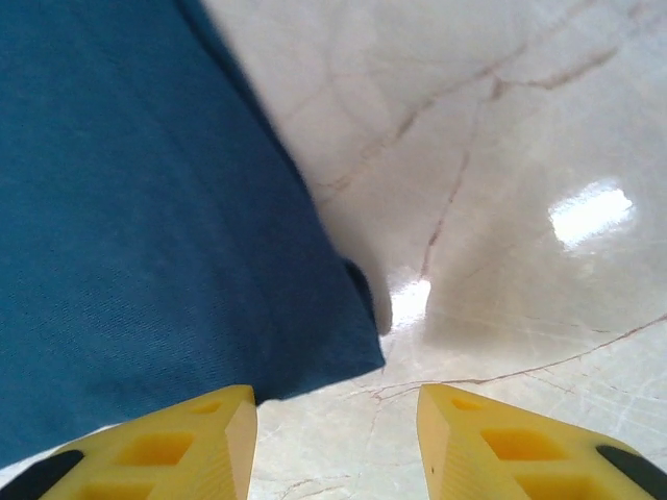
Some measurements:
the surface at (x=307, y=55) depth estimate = 8.1 centimeters
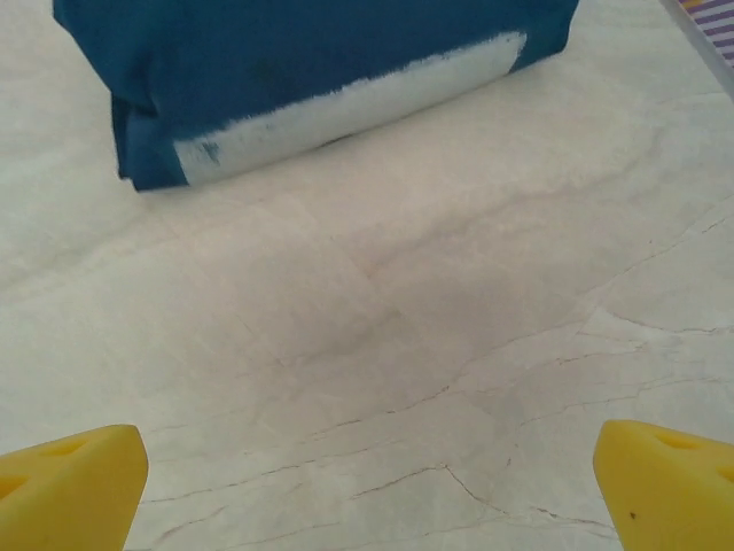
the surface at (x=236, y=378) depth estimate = 19.1 centimeters
